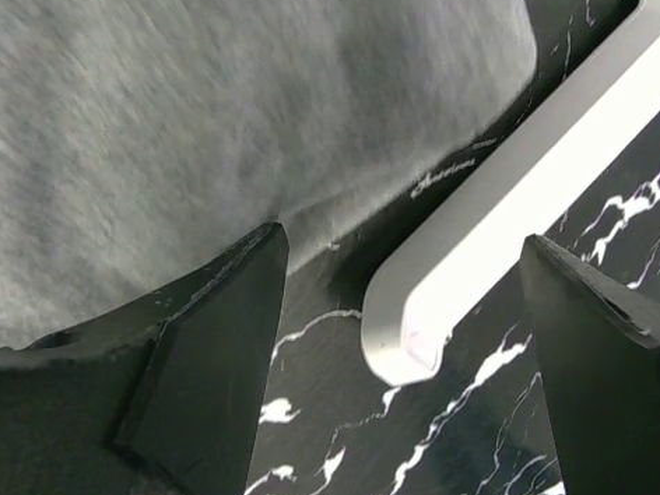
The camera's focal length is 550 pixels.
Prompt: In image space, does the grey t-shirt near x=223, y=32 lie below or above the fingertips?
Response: Above.

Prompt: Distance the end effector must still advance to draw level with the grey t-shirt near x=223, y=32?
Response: 1.4 inches.

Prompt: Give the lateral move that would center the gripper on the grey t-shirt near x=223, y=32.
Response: Left: 1.8 inches.

